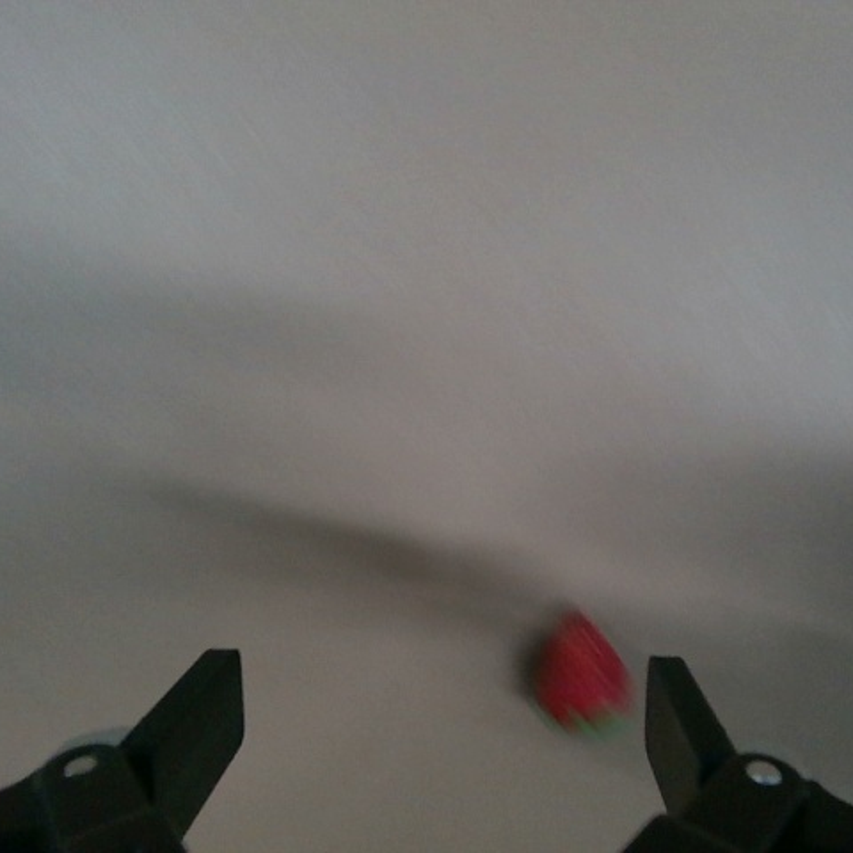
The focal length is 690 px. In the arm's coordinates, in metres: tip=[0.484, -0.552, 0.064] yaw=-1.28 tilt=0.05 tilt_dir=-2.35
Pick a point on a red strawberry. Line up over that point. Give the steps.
Red strawberry: at (583, 688)
Going straight down, the gripper lands at: (453, 590)
Error right in the image ≈ 0.041 m
Error up in the image ≈ -0.024 m
Image right, in the arm's axes = (cos(yaw), sin(yaw)) = (cos(-1.28), sin(-1.28)) = (0.287, -0.958)
Image up, in the arm's axes = (-sin(yaw), cos(yaw)) = (0.958, 0.287)
Move = error right × image right + error up × image up = 0.041 × (0.287, -0.958) + (-0.024) × (0.958, 0.287) = (-0.011, -0.046) m
New position = tip + move = (0.484, -0.552) + (-0.011, -0.046) = (0.473, -0.598) m
Length of the move = √((-0.011)² + (-0.046)²) = 0.047 m
Lined up before the move (within 0.02 m)? 0.047 ≥ 0.02, so no
